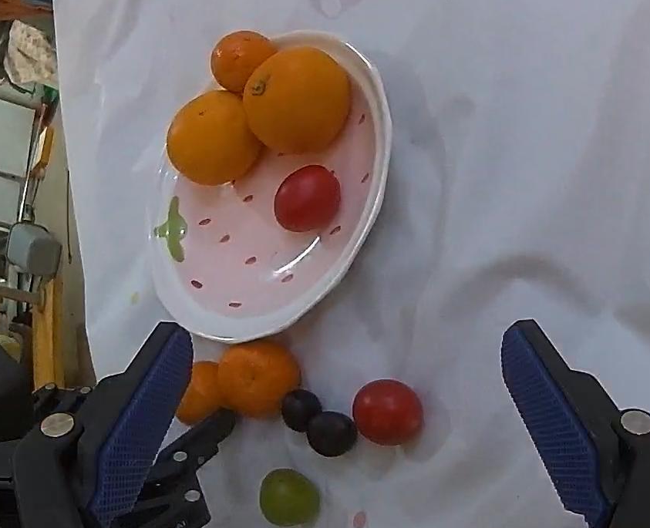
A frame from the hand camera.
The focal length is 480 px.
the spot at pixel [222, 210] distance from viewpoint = 32.1 cm
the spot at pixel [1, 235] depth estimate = 194.9 cm
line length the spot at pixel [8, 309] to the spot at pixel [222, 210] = 215.1 cm
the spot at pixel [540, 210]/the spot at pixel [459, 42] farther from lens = The spot at pixel [459, 42]
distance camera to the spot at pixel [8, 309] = 189.8 cm
